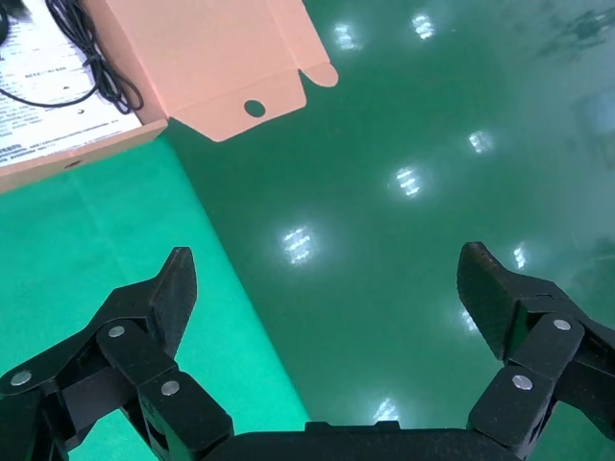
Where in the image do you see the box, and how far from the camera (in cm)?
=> 54,168, 36 centimeters
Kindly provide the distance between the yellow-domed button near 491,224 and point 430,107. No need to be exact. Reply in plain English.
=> I don't see a yellow-domed button.
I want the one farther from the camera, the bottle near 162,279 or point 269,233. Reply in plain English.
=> I can't answer that: there isn't a bottle in the photo.
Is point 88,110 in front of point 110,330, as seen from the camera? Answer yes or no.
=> no
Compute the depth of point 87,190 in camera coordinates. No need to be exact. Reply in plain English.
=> The camera sees point 87,190 at a depth of 39 centimeters.
